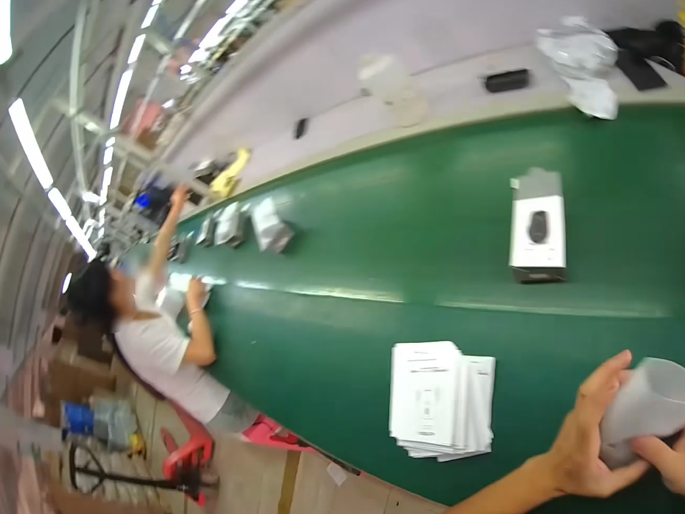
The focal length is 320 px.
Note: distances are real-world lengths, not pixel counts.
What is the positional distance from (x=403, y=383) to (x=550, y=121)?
20.95 inches

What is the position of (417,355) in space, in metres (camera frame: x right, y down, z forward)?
(0.099, 0.133, 0.417)

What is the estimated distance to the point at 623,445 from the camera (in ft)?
0.525

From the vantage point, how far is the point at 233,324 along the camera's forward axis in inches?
36.81

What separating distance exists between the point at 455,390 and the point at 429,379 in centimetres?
4.1

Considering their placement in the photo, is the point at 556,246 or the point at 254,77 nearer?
the point at 556,246

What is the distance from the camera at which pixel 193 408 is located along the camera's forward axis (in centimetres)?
105.5

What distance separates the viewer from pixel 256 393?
0.848 metres

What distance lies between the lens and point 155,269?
1.509m

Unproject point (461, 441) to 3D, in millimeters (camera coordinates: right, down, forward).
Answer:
(138, 230, 333)

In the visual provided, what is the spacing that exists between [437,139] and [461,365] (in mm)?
523

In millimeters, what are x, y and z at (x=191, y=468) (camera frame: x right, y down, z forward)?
(-1239, 1524, 1868)

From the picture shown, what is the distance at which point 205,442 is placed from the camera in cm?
222.2

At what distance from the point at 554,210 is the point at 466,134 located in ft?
1.077

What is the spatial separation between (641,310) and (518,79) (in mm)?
528

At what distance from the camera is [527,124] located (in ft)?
1.685

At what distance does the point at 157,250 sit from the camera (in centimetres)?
144.9

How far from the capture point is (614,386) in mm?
154

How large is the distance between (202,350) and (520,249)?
35.52 inches
